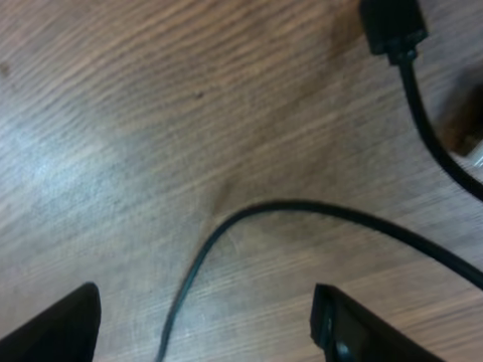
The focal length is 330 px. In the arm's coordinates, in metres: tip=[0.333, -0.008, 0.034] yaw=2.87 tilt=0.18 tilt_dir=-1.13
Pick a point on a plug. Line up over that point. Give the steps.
Plug: at (391, 16)
Spot straight below the gripper: (224, 231)
Offset right in the image ~ 0.050 m
Offset up in the image ~ 0.080 m
Image right, in the arm's axes = (cos(yaw), sin(yaw)) = (cos(2.87), sin(2.87)) = (-0.963, 0.268)
Image up, in the arm's axes = (-sin(yaw), cos(yaw)) = (-0.268, -0.963)
Move = offset right * image right + offset up * image up = 0.050 * (-0.963, 0.268) + 0.080 * (-0.268, -0.963) = (-0.070, -0.064) m
New position = tip + move = (0.333, -0.008) + (-0.070, -0.064) = (0.263, -0.072) m
Length of the move = sqrt((-0.070)**2 + (-0.064)**2) = 0.095 m
Lined up before the move (within 0.02 m)? 0.095 >= 0.02, so no
